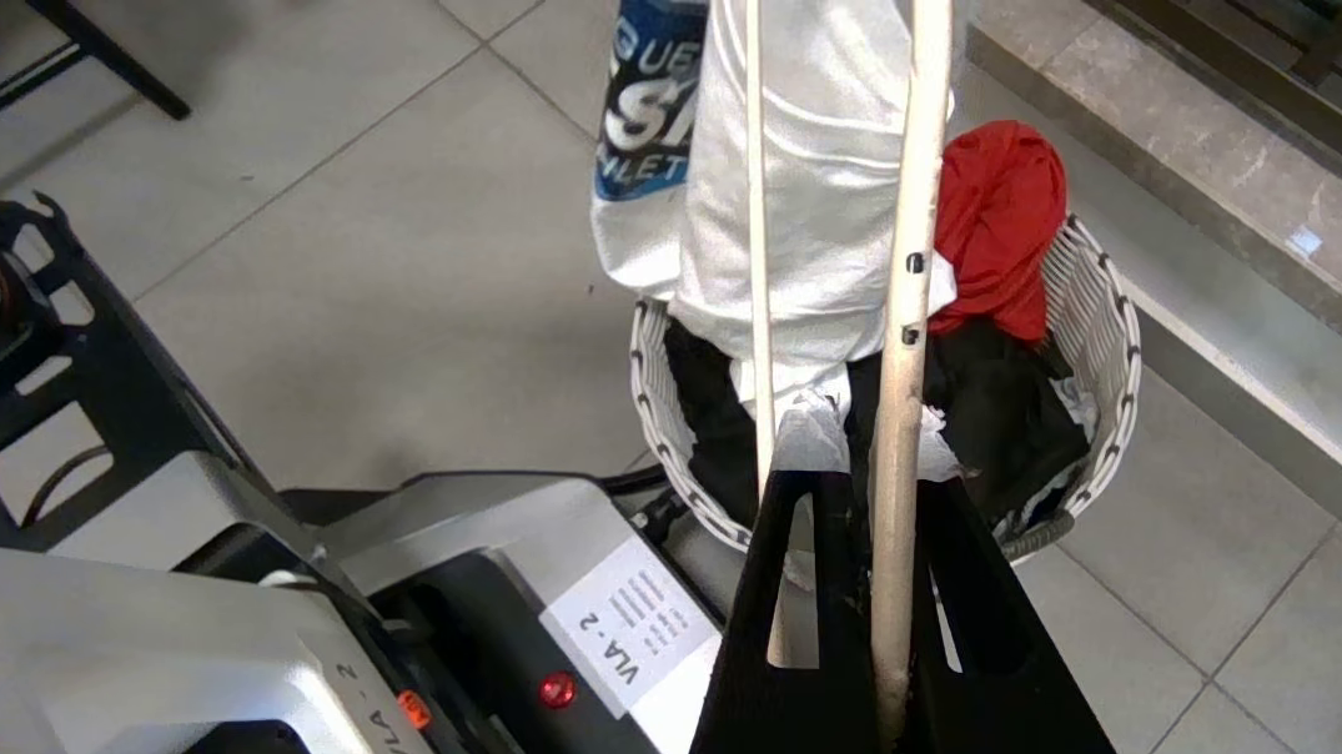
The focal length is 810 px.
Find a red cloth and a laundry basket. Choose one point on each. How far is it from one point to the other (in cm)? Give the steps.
Red cloth: at (1004, 189), depth ≈ 57.2 cm
Laundry basket: at (1092, 320), depth ≈ 62.5 cm
Difference in the image plane ≈ 11.8 cm
Depth difference = 62.5 - 57.2 = 5.3 cm
Straight-line distance = √(difference in the image plane² + depth difference²) = √(11.8² + 5.3²) = 12.9 cm
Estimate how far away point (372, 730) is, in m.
0.376
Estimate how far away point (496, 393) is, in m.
0.956
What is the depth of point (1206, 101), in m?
0.713
